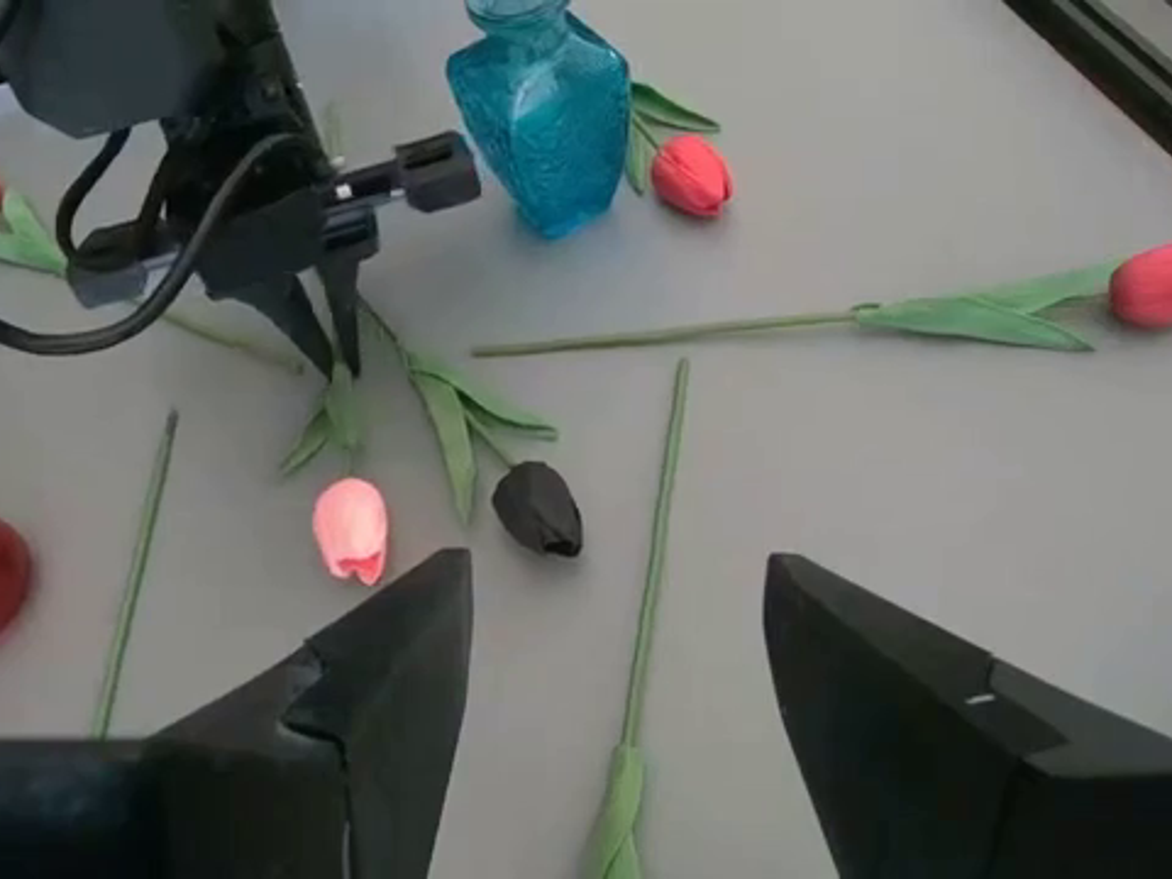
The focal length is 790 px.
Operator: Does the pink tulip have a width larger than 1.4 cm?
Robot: yep
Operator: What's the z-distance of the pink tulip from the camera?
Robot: roughly 33.9 cm
